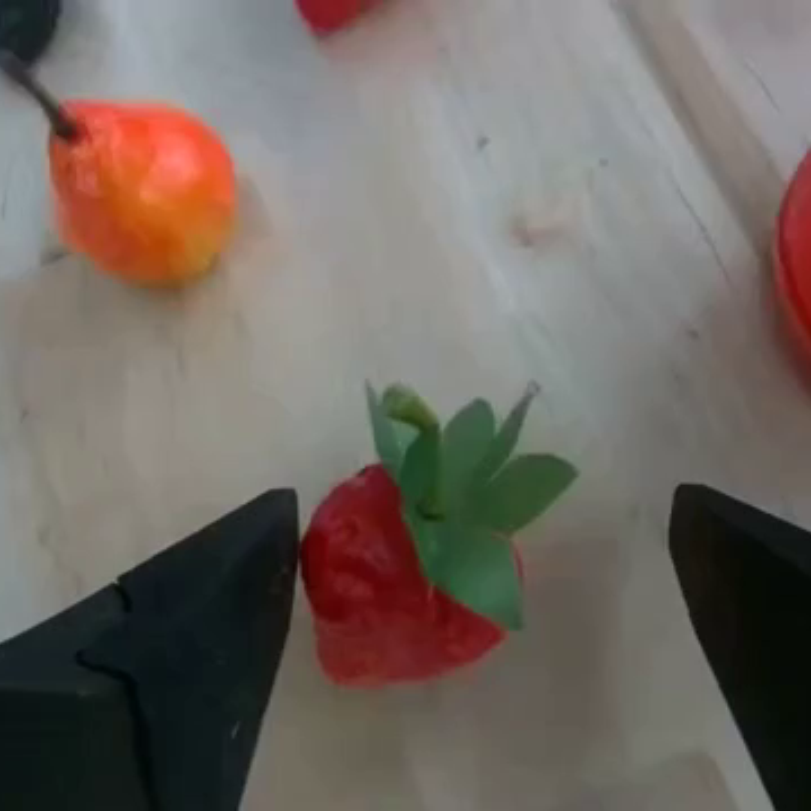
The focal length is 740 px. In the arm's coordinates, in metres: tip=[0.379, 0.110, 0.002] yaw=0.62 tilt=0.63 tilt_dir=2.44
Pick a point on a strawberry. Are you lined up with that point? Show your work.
Strawberry: pixel (408, 555)
Spot straight below the gripper: (504, 525)
Gap right in the picture ~ -0.011 m
Gap up in the picture ~ -0.005 m
Picture right, in the arm's axes = (cos(yaw), sin(yaw)) = (cos(0.62), sin(0.62)) = (0.814, 0.581)
Picture up, in the arm's axes = (-sin(yaw), cos(yaw)) = (-0.581, 0.814)
Move = gap right * picture right + gap up * picture up = -0.011 * (0.814, 0.581) + (-0.005) * (-0.581, 0.814) = (-0.006, -0.010) m
Target = tip + move = (0.379, 0.110) + (-0.006, -0.010) = (0.373, 0.100) m
Length of the move = sqrt((-0.006)**2 + (-0.010)**2) = 0.012 m
Lined up (within 0.02 m)? 0.012 < 0.02, so yes
